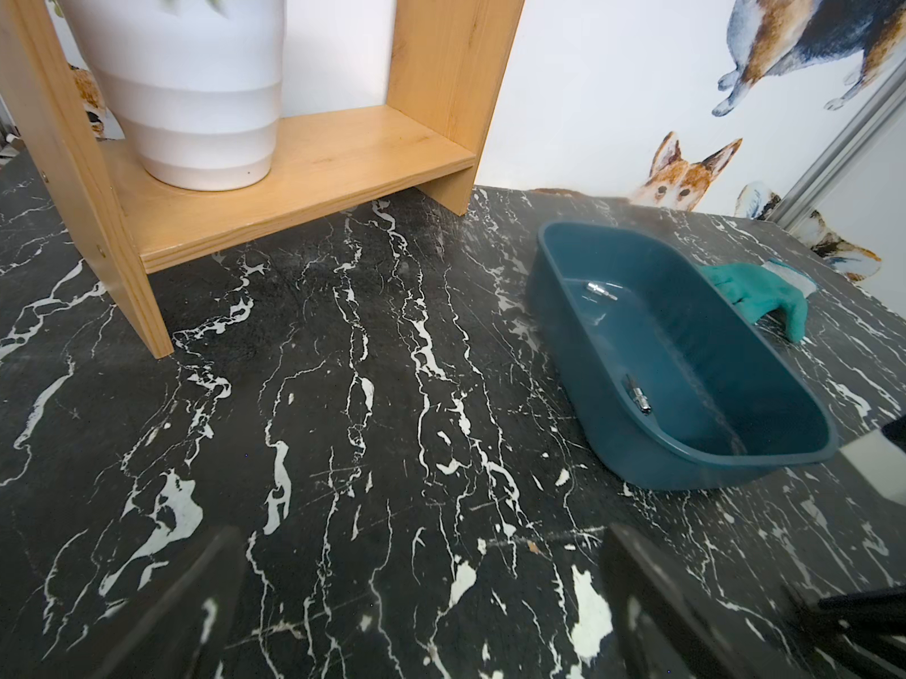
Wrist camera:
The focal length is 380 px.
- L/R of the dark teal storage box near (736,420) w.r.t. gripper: right
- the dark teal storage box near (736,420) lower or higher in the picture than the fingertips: higher
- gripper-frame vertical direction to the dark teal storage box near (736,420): down
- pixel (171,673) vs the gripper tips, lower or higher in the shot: lower
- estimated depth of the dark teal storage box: 12 in
